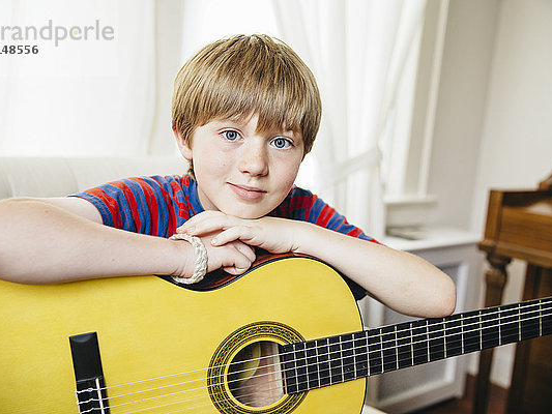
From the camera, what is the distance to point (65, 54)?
1.44m

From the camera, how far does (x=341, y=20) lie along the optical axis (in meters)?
1.70

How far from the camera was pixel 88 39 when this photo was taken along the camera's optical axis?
146cm

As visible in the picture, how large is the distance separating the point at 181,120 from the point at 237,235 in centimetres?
24

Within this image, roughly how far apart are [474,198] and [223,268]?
6.61 ft

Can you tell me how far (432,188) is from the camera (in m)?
2.37

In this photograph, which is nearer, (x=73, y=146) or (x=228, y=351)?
(x=228, y=351)

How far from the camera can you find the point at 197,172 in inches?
36.6

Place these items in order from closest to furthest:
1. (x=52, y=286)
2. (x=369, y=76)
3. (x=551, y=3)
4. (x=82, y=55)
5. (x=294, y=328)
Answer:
1. (x=52, y=286)
2. (x=294, y=328)
3. (x=82, y=55)
4. (x=369, y=76)
5. (x=551, y=3)

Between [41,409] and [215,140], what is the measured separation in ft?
1.56

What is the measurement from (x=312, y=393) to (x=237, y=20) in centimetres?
128

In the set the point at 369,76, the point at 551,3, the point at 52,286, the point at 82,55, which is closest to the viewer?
the point at 52,286

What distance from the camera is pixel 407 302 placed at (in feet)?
3.22

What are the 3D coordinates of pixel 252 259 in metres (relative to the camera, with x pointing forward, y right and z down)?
(0.87, -0.04, 0.09)

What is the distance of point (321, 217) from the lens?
1.11 meters

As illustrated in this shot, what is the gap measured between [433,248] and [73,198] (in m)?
1.54

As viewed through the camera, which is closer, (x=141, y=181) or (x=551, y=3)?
(x=141, y=181)

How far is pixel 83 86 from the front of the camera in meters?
1.48

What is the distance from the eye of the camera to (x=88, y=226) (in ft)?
2.45

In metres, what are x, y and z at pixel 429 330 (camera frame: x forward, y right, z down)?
(0.95, 0.28, 0.23)

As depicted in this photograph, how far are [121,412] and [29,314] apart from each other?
0.19 metres

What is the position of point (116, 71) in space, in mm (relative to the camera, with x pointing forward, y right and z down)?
(1530, -469, -398)
